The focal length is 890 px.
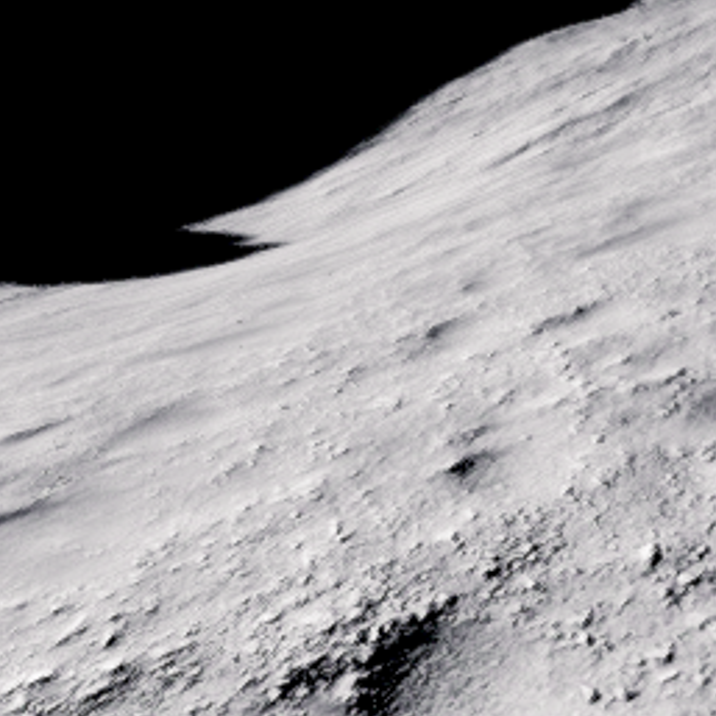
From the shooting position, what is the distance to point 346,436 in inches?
195

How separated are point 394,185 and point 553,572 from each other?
21.1 meters

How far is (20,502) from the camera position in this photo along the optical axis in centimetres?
526

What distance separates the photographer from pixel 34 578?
165 inches

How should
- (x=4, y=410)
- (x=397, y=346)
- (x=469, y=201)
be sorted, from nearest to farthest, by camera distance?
(x=397, y=346), (x=4, y=410), (x=469, y=201)

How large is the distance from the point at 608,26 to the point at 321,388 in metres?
39.8

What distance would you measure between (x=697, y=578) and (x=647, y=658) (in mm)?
407

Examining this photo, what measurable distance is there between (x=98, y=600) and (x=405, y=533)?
1.31 metres

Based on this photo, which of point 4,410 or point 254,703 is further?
point 4,410

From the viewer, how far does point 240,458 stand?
5090mm

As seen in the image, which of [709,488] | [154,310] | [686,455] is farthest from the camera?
[154,310]

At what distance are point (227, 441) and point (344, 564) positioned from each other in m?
2.17

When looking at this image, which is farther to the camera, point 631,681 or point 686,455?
point 686,455

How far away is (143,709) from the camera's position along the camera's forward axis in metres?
2.90

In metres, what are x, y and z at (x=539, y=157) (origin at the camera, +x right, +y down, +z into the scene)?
(3.81, -4.34, 18.84)

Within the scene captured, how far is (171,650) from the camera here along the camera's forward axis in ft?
10.5

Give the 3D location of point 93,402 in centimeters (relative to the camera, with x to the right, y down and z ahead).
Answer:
(-223, 34, 742)

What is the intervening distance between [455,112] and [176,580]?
101 feet

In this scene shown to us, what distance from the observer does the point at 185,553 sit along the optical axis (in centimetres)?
400

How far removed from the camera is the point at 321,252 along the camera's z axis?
1541 cm

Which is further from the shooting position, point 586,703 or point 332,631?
point 332,631

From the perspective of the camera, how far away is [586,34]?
40185 mm

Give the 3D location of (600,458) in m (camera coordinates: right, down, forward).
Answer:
(0.98, 0.39, 3.78)
